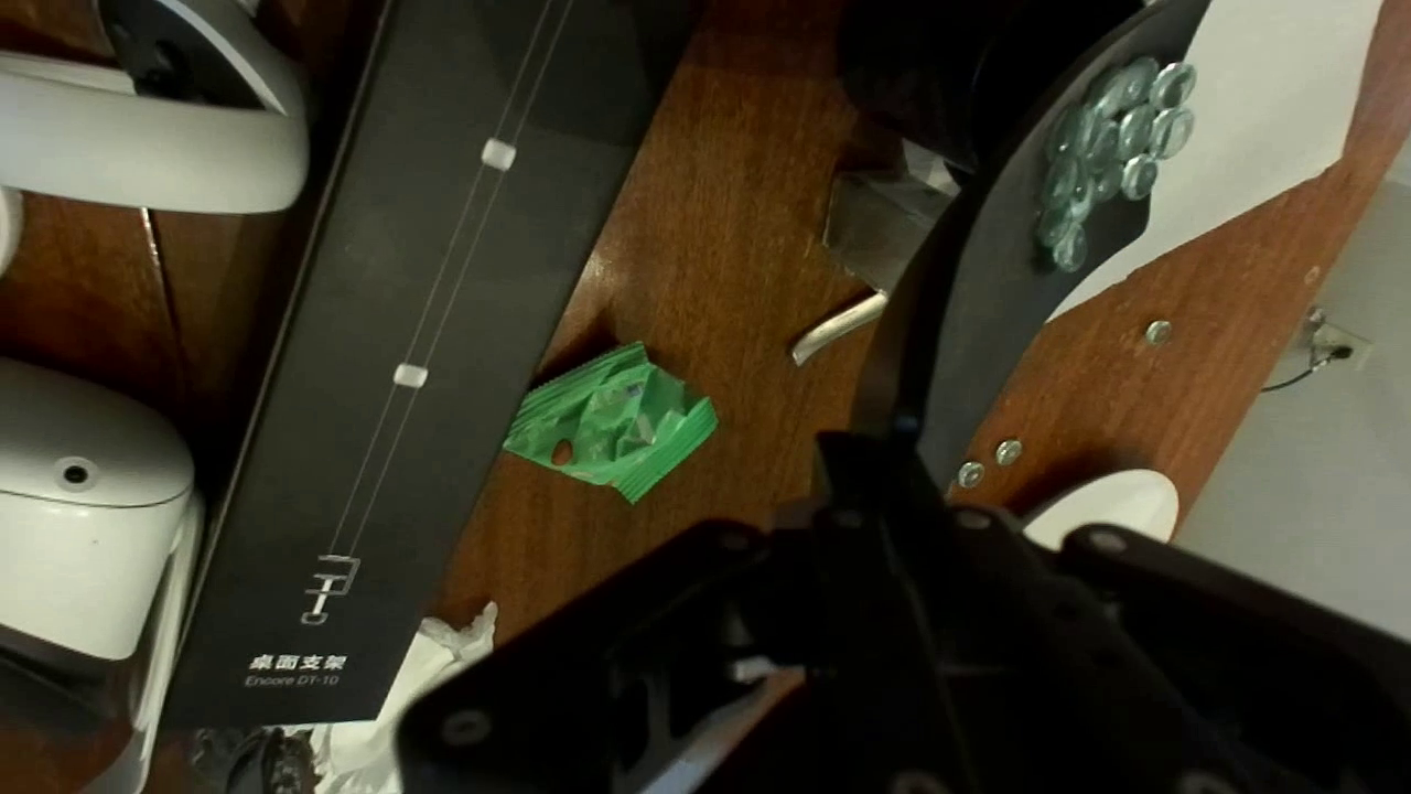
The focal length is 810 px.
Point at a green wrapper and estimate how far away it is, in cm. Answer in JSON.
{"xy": [617, 425], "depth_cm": 39.0}
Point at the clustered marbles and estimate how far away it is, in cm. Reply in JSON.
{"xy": [1115, 143], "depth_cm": 16.9}
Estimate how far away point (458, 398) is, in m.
0.30
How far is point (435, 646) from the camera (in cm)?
43.9
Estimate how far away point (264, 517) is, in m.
0.29
